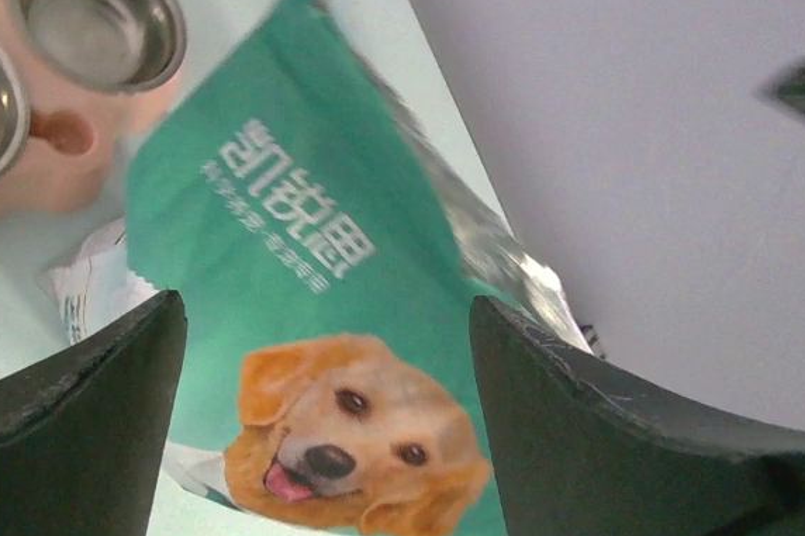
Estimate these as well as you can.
The forward distance from the fingertips along the gripper's pointing direction to the golden dog at 352,455 is 0.8 centimetres.
Measured against the claw, the golden dog at 352,455 lies right.
